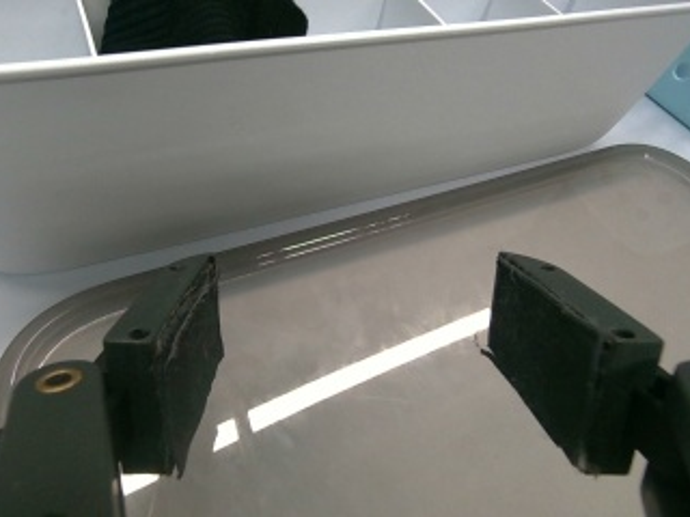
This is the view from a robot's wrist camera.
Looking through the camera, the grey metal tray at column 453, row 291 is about 7 inches away.
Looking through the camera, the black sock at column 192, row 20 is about 5 inches away.
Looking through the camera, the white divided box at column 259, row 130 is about 5 inches away.
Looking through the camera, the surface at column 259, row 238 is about 7 inches away.
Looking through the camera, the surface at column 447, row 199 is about 8 inches away.
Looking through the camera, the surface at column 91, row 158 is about 4 inches away.
